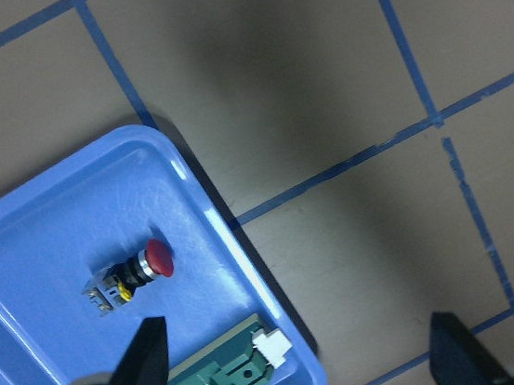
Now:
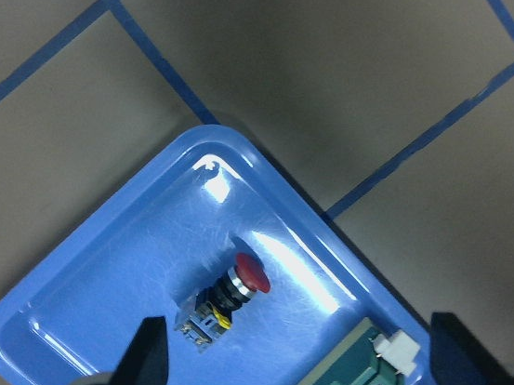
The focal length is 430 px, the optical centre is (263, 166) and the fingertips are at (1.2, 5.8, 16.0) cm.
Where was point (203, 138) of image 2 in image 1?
[136, 135]
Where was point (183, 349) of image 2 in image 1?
[90, 311]
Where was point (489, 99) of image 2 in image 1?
[393, 149]
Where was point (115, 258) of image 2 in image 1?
[43, 223]
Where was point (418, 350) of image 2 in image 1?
[290, 347]
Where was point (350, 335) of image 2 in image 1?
[238, 325]
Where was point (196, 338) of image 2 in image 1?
[100, 304]
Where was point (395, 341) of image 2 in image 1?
[271, 337]
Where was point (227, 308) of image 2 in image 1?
[131, 284]
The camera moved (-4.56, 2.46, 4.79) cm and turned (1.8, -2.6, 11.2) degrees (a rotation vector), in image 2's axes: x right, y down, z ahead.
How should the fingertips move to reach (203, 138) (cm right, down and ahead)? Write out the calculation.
Same point in image 1: (136, 135)
Lens distortion: small
With the camera's turn undone = (136, 135) rotated by (-1.8, 2.6, -11.2) degrees = (155, 172)
Disparity in x = 155 - 203 = -48 px
Pixels from centre = 155 - 263 = -108 px
Depth = (focal length · move right - pixels from centre · move ahead) / disparity = (430 · (-4.56) - (-108) · 4.79) / (-48) = (-1960.8 - (-517.32)) / (-48) = -1443.48 / (-48) = 30.1 cm
Right of the camera = (x - centre x) · depth / focal length = (203 - 263) · 30.1 / 430 = -4.2 cm
Down from the camera = (y - centre y) · depth / focal length = (138 - 166) · 30.1 / 430 = -2.0 cm
From the fingertips = (right, down, depth) - fingertips = (-4.2, -2.0, 30.1) - (1.2, 5.8, 16.0) = (-5.4, -7.8, 14.1) cm
Would closing now pinch that exact spot? no
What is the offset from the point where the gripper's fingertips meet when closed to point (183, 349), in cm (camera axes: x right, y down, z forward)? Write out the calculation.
Same point in image 1: (90, 311)
Lens distortion: small
With the camera's turn undone = (90, 311) rotated by (-1.8, 2.6, -11.2) degrees = (143, 353)
Disparity in x = 143 - 183 = -40 px
Pixels from centre = 143 - 263 = -120 px
Depth = (focal length · move right - pixels from centre · move ahead) / disparity = (430 · (-4.56) - (-120) · 4.79) / (-40) = (-1960.8 - (-574.8)) / (-40) = -1386 / (-40) = 34.6 cm
Right of the camera = (x - centre x) · depth / focal length = (183 - 263) · 34.6 / 430 = -6.4 cm
Down from the camera = (y - centre y) · depth / focal length = (349 - 166) · 34.6 / 430 = 14.7 cm
From the fingertips = (right, down, depth) - fingertips = (-6.4, 14.7, 34.6) - (1.2, 5.8, 16.0) = (-7.6, 8.9, 18.6) cm
Would closing now pinch that exact spot? no
